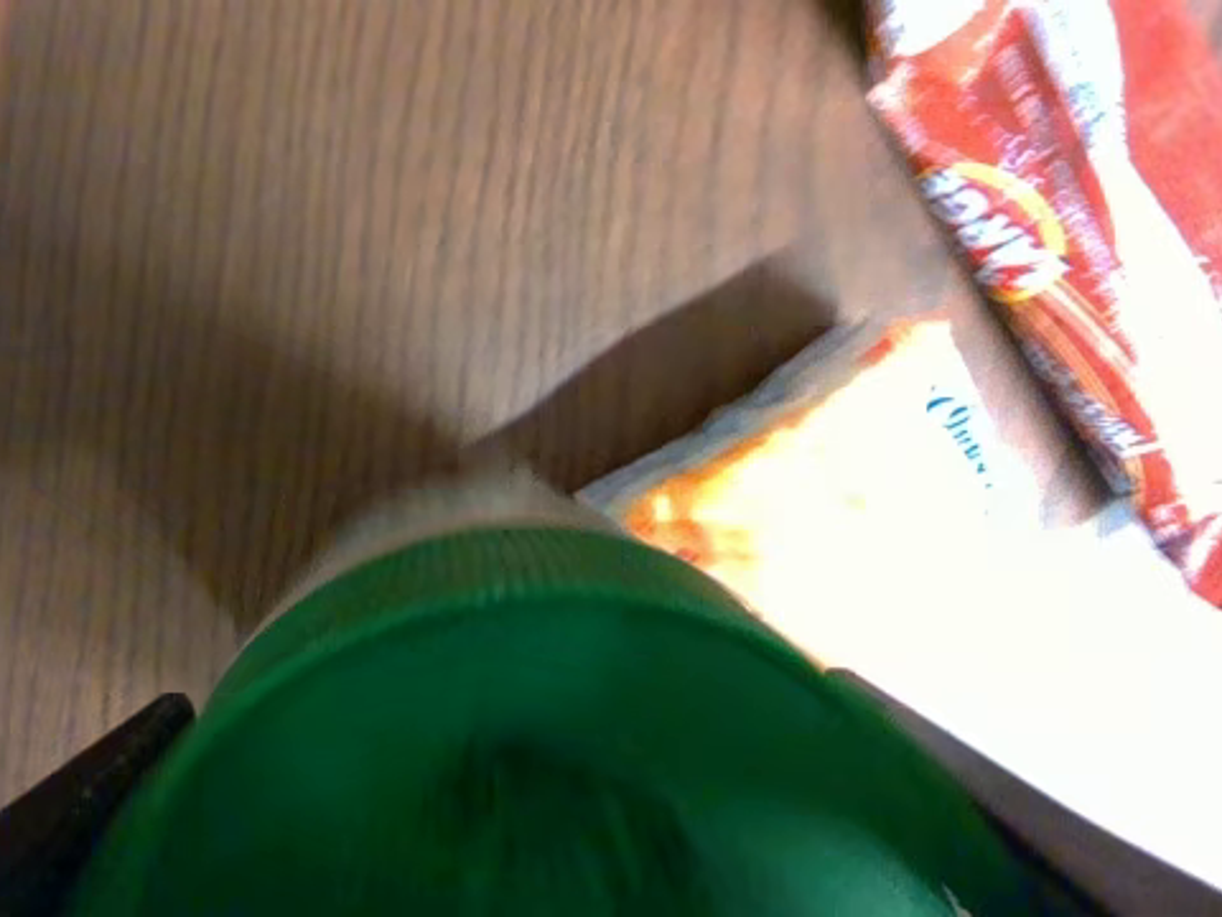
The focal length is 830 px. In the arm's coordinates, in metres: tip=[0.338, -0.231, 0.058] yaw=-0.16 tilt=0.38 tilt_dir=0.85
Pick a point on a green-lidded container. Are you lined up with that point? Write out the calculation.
Green-lidded container: pixel (512, 734)
Going straight down, the gripper lands at: (420, 595)
Gap right in the image ≈ -0.002 m
Gap up in the image ≈ 0.013 m, ignoring height (the point only appears below the landing spot because of the viewpoint)
Image right, in the arm's axes = (cos(yaw), sin(yaw)) = (cos(-0.16), sin(-0.16)) = (0.987, -0.159)
Image up, in the arm's axes = (-sin(yaw), cos(yaw)) = (0.159, 0.987)
Move = gap right · image right + gap up · image up = -0.002 · (0.987, -0.159) + 0.013 · (0.159, 0.987) = (0.000, 0.013) m
New position = tip + move = (0.338, -0.231) + (0.000, 0.013) = (0.338, -0.218) m
Length of the move = √(0.000² + 0.013²) = 0.013 m
Lined up (within 0.02 m)? 0.013 < 0.02, so yes
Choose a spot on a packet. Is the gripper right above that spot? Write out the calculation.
Packet: pixel (1055, 105)
Going straight down, the gripper lands at: (420, 595)
Gap right in the image ≈ 0.119 m
Gap up in the image ≈ 0.094 m
Image right, in the arm's axes = (cos(yaw), sin(yaw)) = (cos(-0.16), sin(-0.16)) = (0.987, -0.159)
Image up, in the arm's axes = (-sin(yaw), cos(yaw)) = (0.159, 0.987)
Move = gap right · image right + gap up · image up = 0.119 · (0.987, -0.159) + 0.094 · (0.159, 0.987) = (0.132, 0.074) m
New position = tip + move = (0.338, -0.231) + (0.132, 0.074) = (0.470, -0.157) m
Length of the move = √(0.132² + 0.074²) = 0.151 m
Lined up (within 0.02 m)? 0.151 ≥ 0.02, so no
